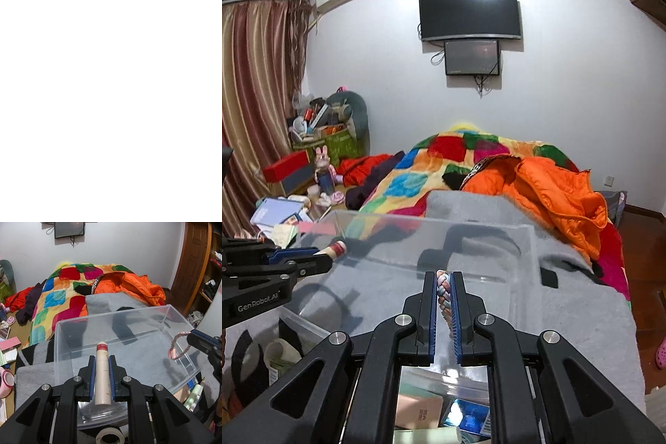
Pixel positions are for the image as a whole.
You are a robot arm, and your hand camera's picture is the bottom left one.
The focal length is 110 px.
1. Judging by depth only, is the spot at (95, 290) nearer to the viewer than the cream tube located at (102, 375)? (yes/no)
No
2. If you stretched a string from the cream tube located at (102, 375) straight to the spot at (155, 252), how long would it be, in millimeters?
About 2119 millimeters, straight-line.
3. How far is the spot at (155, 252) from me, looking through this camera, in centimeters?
That's 135.9 centimeters.
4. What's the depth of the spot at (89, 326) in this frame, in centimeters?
The camera is 18.6 centimeters from the spot at (89, 326).
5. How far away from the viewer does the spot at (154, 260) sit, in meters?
Depth: 1.486 meters.
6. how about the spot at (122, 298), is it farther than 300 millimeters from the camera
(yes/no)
Yes
